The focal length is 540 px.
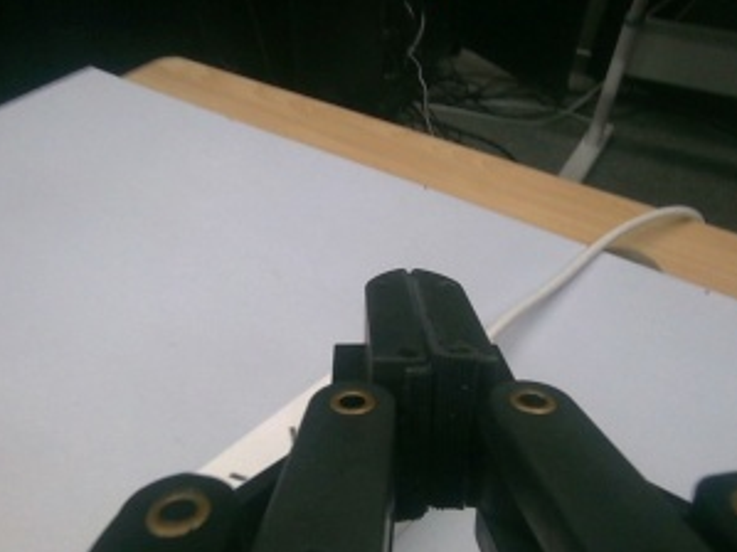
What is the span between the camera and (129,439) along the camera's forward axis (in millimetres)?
265

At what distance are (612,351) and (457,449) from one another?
0.27 meters

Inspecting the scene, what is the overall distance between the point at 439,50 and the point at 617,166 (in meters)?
0.88

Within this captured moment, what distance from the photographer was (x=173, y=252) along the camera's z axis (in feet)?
1.20

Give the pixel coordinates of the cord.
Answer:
(590, 252)

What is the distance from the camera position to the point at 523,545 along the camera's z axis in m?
0.06

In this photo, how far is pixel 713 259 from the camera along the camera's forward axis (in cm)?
39.4

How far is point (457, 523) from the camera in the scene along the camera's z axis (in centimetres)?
24.3

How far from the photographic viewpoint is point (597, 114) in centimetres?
170.8

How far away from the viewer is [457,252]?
1.219 feet

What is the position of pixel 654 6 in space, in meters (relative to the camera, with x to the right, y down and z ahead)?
(0.915, -0.866, 1.737)

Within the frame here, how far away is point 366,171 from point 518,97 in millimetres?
1869

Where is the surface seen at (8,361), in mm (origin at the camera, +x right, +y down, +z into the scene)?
(-206, 49, 298)

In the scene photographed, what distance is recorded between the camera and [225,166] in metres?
0.44

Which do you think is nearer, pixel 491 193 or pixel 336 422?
pixel 336 422

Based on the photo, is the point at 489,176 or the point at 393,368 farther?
the point at 489,176

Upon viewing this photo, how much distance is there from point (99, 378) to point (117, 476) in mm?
63

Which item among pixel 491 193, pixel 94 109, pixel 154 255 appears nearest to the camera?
pixel 154 255
